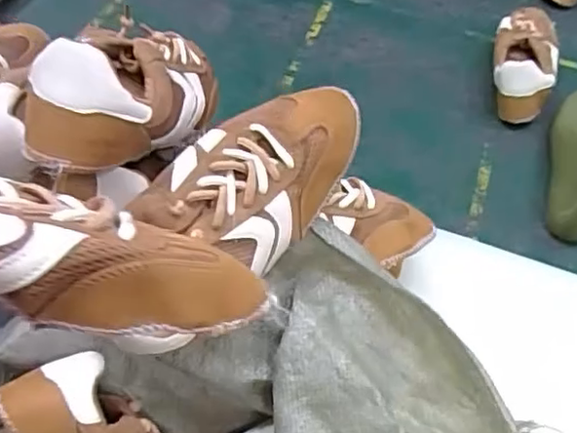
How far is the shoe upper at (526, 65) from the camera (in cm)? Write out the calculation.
Opposite edges: (526, 7), (526, 124)
True span ≈ 16.0 cm
Apparent span = 124 − 7 = 117 px
Focal length ≈ 630 px
Depth = focal length × true span / apparent span = 630 × 16.0 / 117 = 86.2 cm
